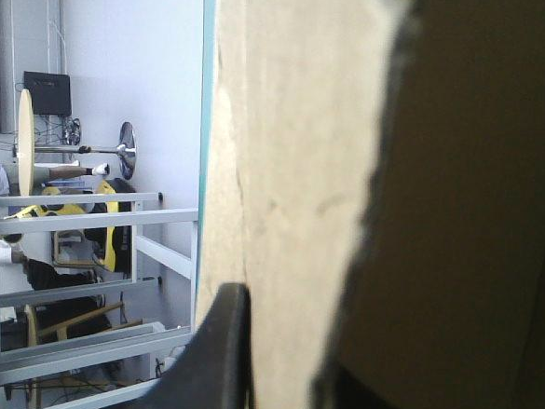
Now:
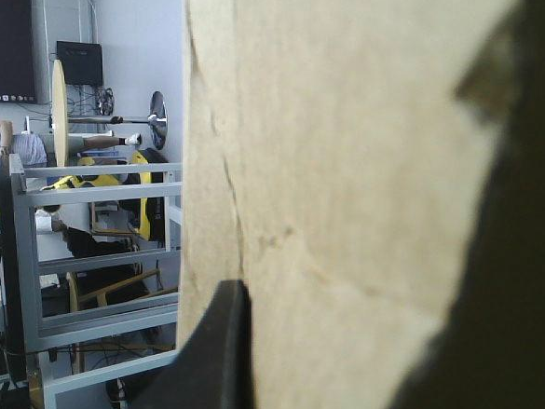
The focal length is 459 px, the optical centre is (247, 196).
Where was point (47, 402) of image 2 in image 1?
out of view
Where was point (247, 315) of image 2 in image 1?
on the gripper
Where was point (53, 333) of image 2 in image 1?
[11, 367]
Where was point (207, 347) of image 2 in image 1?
on the gripper
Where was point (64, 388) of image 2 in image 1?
out of view
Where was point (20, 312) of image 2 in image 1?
out of view
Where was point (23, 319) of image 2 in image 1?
out of view
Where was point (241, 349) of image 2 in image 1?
on the gripper
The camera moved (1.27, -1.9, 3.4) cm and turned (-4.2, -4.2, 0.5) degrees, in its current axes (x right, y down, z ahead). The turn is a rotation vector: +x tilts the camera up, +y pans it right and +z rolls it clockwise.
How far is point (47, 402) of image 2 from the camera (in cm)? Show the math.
Match in image 1: out of view, so can't triangulate
Depth ≈ 205.1 cm
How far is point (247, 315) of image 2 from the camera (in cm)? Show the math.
Match in image 1: it moves with the camera, so can't triangulate
Depth ≈ 10.0 cm
